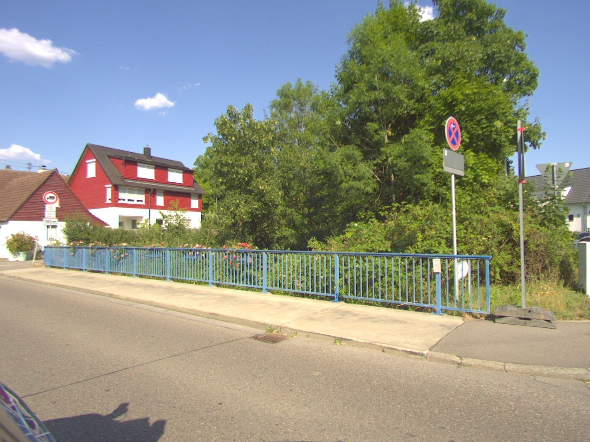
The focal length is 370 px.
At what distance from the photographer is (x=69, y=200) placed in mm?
31761

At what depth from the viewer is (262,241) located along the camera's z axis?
69.3ft

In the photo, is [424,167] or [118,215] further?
[118,215]

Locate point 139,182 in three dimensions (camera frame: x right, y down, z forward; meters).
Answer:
(-15.51, -3.81, 37.29)

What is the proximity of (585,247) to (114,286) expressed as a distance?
38.5ft

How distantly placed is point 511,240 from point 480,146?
652cm

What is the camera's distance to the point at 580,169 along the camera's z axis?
49.3 metres

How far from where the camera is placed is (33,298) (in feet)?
30.2

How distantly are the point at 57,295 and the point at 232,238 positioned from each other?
28.4ft

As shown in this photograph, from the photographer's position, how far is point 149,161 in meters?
41.6

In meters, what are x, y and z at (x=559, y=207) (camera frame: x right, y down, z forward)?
(6.35, -0.31, 8.69)

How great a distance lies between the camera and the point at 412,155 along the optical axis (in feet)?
38.7

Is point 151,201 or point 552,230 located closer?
point 552,230

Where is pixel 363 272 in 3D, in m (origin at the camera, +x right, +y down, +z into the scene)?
(1.41, 1.01, 7.51)

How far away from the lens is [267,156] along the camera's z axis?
22.2 meters

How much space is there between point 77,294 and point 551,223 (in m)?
12.2

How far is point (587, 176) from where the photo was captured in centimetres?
4748

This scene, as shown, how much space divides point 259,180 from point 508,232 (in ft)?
39.8

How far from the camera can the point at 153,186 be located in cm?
3840

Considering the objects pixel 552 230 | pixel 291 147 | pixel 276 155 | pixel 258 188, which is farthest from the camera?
pixel 291 147

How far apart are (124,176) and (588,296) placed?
121 feet

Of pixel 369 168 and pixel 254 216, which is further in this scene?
pixel 254 216

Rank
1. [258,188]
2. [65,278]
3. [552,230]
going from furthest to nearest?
[258,188] > [65,278] > [552,230]
